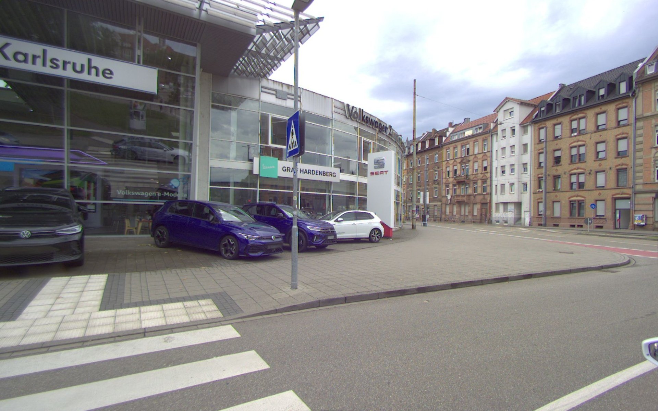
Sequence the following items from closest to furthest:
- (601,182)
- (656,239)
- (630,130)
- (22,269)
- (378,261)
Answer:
1. (22,269)
2. (378,261)
3. (656,239)
4. (630,130)
5. (601,182)

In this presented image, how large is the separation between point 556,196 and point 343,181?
37.7 meters

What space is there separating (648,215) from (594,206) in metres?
5.43

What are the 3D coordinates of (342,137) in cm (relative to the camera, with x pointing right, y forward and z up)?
(71, 2184, 440)

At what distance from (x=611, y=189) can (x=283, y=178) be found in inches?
1577

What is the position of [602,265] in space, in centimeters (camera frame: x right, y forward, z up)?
(859, 1070, -175)

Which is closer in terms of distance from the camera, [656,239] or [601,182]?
[656,239]

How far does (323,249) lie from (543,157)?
45.5 metres

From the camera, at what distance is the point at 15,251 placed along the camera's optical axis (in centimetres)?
636

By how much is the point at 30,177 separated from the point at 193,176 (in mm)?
9404

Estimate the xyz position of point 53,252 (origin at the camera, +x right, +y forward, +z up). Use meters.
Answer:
(-5.52, 6.69, -0.85)

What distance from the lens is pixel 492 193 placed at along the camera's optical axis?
179 feet

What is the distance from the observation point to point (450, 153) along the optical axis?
64640 millimetres

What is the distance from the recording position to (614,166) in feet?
125

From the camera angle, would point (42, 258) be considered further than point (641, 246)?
No

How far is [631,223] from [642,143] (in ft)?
27.0

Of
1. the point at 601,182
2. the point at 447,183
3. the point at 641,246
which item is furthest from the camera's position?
the point at 447,183

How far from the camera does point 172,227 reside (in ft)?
32.0

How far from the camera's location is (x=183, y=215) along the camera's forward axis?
9668mm

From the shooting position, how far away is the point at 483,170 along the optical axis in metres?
56.8

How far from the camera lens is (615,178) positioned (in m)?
38.2

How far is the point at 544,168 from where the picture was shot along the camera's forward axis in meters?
46.1

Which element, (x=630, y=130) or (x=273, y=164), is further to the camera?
(x=630, y=130)
